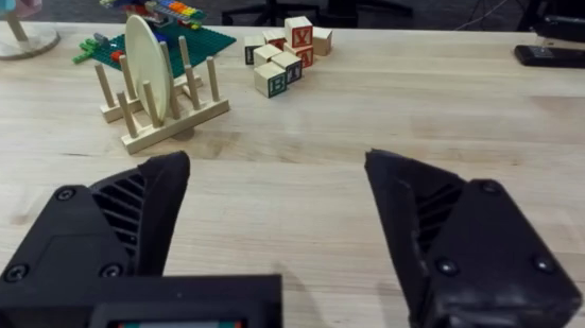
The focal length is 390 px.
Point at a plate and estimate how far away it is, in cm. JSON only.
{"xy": [147, 62], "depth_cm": 40.6}
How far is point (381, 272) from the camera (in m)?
0.309
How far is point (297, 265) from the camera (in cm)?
31.3
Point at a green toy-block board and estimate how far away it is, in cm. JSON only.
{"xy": [205, 40], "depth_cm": 60.1}
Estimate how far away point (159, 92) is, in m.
0.389
